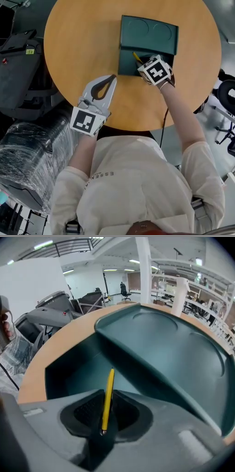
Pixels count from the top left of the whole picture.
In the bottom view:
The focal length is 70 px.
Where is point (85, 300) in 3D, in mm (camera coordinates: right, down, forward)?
(-510, -917, 909)

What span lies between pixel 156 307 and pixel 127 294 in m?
4.847

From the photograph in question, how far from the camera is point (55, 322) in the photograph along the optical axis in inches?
12.84

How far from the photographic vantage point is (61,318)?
0.395 meters

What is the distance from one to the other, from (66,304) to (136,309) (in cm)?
123.0

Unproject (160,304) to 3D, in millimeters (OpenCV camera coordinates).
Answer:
(1271, -1420, 1598)

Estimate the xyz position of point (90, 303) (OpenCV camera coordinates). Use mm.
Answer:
(-447, -915, 988)

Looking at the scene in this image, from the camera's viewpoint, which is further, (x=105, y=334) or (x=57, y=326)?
(x=57, y=326)

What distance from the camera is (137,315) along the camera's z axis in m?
0.137

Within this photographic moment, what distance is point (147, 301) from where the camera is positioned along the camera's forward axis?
1.684 m

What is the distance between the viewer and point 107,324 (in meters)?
0.123

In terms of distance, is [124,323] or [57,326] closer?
[124,323]

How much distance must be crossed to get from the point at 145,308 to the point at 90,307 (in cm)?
126.3

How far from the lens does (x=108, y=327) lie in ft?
0.387

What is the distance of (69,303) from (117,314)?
126.6 cm

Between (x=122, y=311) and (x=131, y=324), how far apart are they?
4.6 cm

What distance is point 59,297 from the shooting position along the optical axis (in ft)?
2.007

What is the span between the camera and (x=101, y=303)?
3.697 feet

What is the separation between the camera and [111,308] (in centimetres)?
38.2

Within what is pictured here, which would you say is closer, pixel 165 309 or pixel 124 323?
pixel 124 323

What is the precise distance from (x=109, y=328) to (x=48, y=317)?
51.4 centimetres
